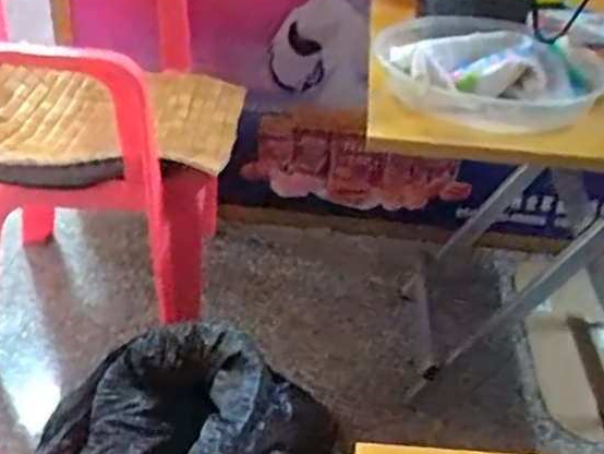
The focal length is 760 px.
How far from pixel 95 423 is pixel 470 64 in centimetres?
52.5

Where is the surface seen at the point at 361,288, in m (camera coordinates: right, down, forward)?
(0.102, 0.106, 1.310)

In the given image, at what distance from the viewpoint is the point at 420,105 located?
744mm

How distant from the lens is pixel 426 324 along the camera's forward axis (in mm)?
1284

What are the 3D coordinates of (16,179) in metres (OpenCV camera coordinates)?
(-0.364, -0.061, 0.969)

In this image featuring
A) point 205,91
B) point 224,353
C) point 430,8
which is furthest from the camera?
point 205,91

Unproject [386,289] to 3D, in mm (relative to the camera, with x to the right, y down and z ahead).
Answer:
(148, 110, 1330)

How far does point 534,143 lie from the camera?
69.9cm

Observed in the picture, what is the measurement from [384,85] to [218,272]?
749 mm

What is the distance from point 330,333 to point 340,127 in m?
0.368

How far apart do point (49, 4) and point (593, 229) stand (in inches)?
39.13

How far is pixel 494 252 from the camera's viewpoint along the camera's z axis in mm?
1494

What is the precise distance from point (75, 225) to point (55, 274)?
155 mm

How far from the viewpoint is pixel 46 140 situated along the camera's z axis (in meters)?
1.080

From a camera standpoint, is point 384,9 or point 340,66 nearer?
point 384,9

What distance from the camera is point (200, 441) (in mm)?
636

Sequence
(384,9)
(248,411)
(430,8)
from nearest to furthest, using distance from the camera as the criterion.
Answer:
1. (248,411)
2. (430,8)
3. (384,9)

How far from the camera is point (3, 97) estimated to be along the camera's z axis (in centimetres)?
111.0

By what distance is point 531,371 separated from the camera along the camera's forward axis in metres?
1.220

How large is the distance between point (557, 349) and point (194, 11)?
0.858 metres

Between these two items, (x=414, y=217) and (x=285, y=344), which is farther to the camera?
(x=414, y=217)

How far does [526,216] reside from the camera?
1468 mm

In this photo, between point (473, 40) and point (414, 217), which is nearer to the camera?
point (473, 40)
